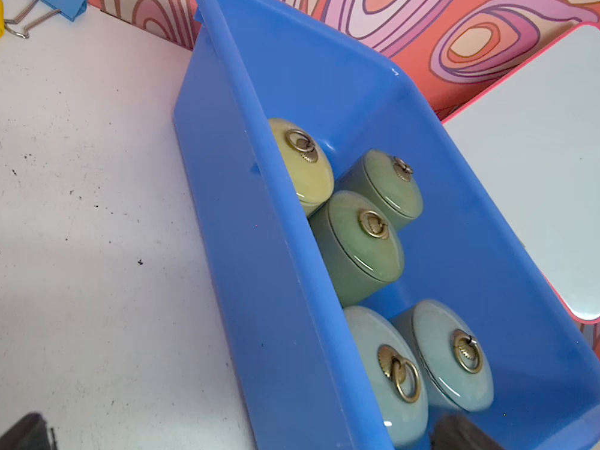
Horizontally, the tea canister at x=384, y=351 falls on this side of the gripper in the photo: right
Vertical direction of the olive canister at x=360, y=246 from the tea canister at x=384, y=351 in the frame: up
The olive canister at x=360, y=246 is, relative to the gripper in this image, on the right.
